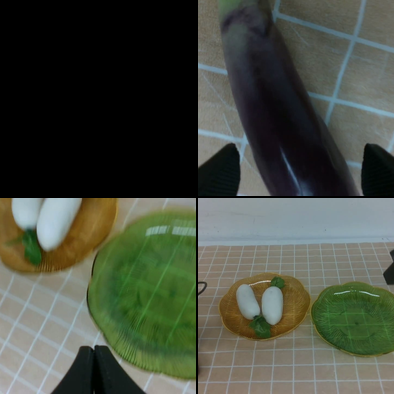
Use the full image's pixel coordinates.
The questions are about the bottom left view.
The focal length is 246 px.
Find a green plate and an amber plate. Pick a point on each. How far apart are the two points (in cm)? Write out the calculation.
Green plate: pixel (172, 293), depth ≈ 37.3 cm
Amber plate: pixel (96, 233), depth ≈ 42.1 cm
Offset across the image ≈ 15.3 cm
Depth offset = 42.1 − 37.3 = 4.8 cm
Total distance = √(offset across the image² + depth offset²) = √(15.3² + 4.8²) = 16.0 cm
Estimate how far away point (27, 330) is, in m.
0.427
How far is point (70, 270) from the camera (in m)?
0.425
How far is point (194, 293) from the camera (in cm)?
36.5
